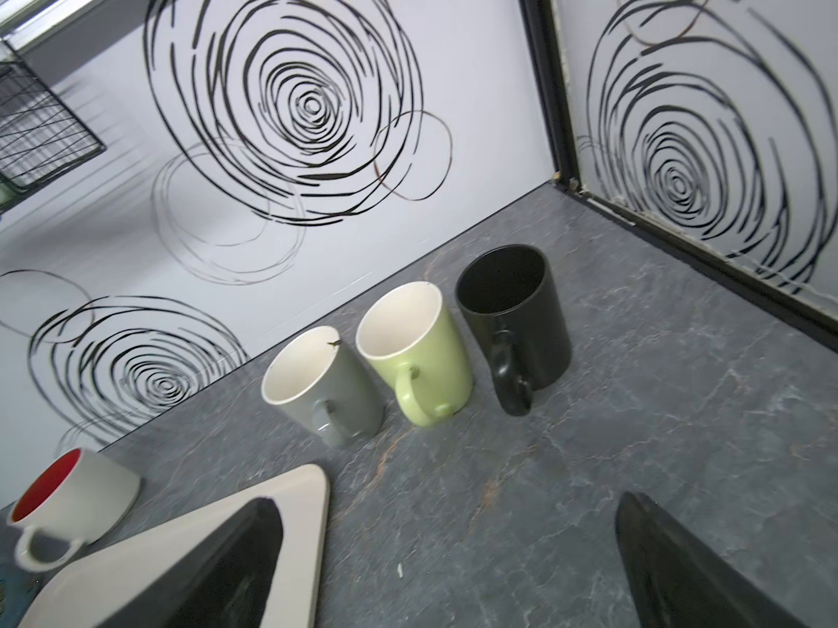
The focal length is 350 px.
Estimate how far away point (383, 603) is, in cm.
25.1
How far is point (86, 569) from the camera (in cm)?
40.3
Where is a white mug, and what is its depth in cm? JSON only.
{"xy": [83, 493], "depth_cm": 41.0}
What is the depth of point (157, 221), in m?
0.490
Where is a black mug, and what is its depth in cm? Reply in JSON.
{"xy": [526, 365], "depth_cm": 29.0}
